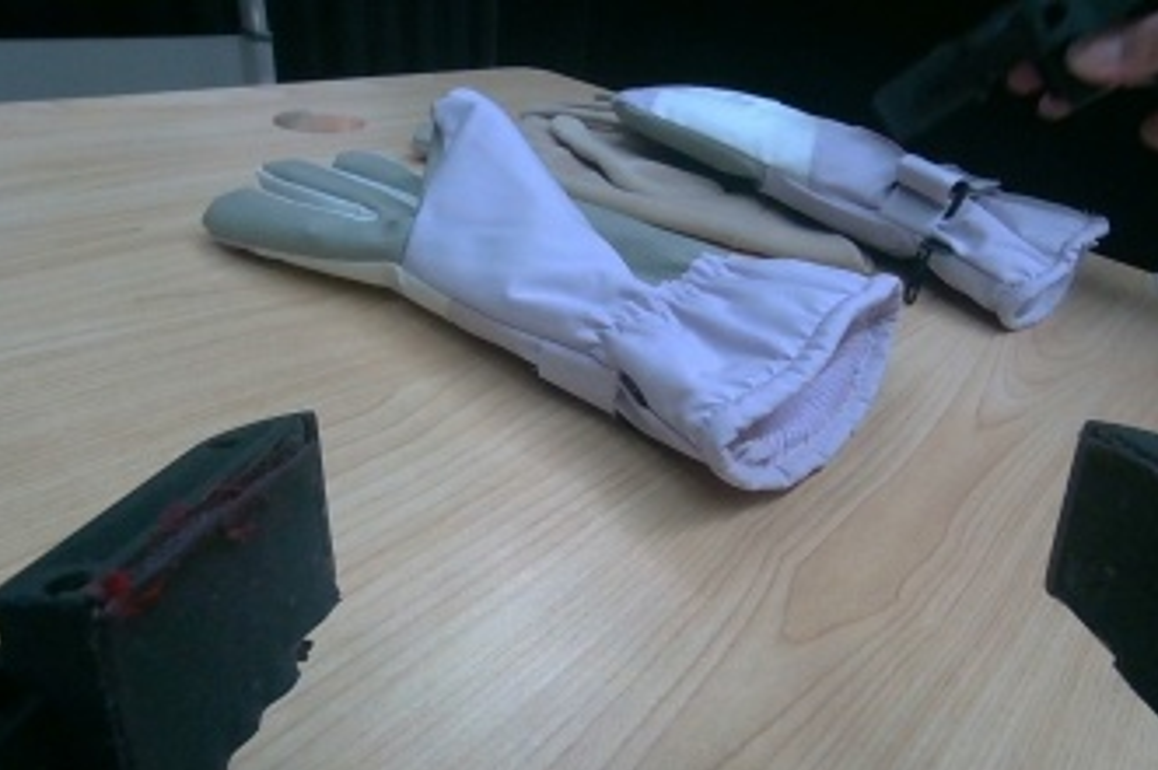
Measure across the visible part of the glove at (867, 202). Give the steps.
Real size: about 23.7 cm
Edge pixels: (615, 108), (1070, 279)
Size in the image = sqrt((1070 - 615)^2 + (279 - 108)^2) = 486 px
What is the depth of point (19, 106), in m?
0.40
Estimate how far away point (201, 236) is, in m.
0.29
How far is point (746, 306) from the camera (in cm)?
21.3
